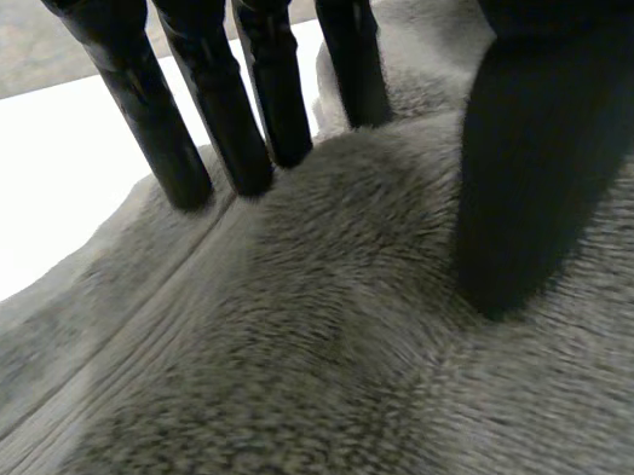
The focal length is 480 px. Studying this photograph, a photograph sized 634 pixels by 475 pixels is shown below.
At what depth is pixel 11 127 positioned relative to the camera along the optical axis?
483 millimetres

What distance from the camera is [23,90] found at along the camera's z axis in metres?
0.599

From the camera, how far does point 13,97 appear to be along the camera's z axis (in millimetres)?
587

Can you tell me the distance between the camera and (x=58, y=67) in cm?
60.2

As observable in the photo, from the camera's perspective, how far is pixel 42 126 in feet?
1.540
